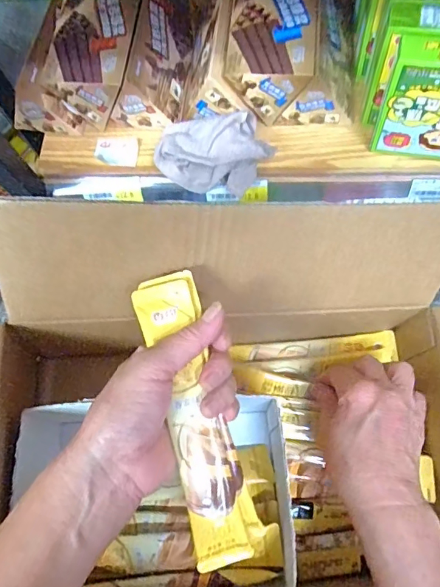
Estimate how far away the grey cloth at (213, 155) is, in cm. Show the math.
Endpoints: (153, 155), (272, 155)
Physical size: about 14.2 cm
Size in pixels = 272 - 153 = 119 px
Focal length: about 470 px
Distance from the camera = focal length * physical size / size in pixels = 470 * 14.2 / 119 = 56.1 cm
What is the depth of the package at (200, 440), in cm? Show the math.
Endpoints: (159, 277), (230, 564)
Physical size: about 18.9 cm
Size in pixels = sqrt((230 - 159)^2 + (564 - 277)^2) = 296 px
Distance from the camera = focal length * physical size / size in pixels = 470 * 18.9 / 296 = 30.0 cm
